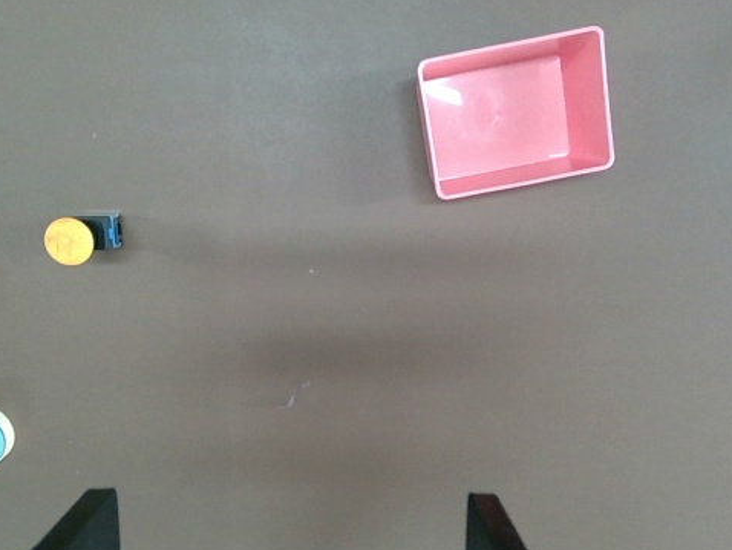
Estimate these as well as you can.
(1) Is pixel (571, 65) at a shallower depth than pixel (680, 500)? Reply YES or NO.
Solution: YES
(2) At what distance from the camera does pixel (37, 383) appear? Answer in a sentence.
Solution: The estimated depth of pixel (37, 383) from the camera is 56.6 cm.
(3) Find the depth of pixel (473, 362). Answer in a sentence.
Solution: The camera is separated from pixel (473, 362) by 58.7 cm.
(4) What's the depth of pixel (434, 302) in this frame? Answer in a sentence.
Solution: In camera coordinates, pixel (434, 302) has a depth of 57.2 cm.
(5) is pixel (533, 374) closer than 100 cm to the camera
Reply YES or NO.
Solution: YES
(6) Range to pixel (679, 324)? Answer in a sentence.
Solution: Pixel (679, 324) is at a depth of 59.0 cm.
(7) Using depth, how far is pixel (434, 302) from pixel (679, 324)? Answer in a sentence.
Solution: The segment joining pixel (434, 302) and pixel (679, 324) has a length of 24.3 cm.
